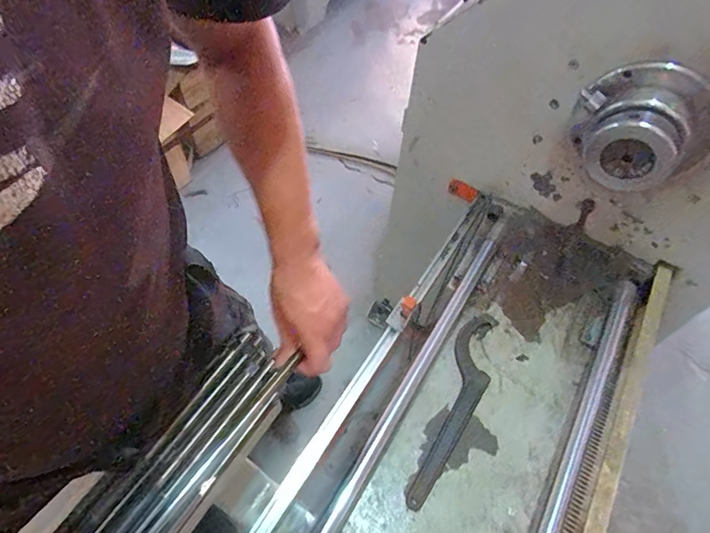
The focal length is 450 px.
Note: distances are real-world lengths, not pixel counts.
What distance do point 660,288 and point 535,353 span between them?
0.335 metres

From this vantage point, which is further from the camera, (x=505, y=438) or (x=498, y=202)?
(x=498, y=202)

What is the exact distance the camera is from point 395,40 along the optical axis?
266.6 cm

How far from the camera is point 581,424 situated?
0.694m

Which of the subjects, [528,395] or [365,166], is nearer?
[528,395]

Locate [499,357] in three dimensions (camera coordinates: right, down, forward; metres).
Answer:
(0.237, 0.149, 0.745)

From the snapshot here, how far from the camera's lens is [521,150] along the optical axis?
874 mm

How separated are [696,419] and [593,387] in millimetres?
934

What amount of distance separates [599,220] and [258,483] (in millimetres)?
734

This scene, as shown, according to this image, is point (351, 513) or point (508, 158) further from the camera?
point (508, 158)

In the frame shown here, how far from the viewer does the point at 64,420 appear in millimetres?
466

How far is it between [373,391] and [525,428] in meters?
0.666

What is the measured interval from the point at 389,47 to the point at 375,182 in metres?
1.243

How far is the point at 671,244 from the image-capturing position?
32.44 inches

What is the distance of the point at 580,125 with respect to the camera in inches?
28.96

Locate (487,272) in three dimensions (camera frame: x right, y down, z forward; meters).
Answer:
(0.241, 0.011, 0.824)

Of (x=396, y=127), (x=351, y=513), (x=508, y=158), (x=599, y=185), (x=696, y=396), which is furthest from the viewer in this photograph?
(x=396, y=127)

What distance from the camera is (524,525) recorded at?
0.606 m

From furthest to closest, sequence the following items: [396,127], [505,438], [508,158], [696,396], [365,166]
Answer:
1. [396,127]
2. [365,166]
3. [696,396]
4. [508,158]
5. [505,438]

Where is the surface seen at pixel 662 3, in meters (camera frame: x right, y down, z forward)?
(0.394, -0.337, 0.586)

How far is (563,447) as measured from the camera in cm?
66.9

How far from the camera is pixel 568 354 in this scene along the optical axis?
749 mm

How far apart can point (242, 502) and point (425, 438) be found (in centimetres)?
27.2
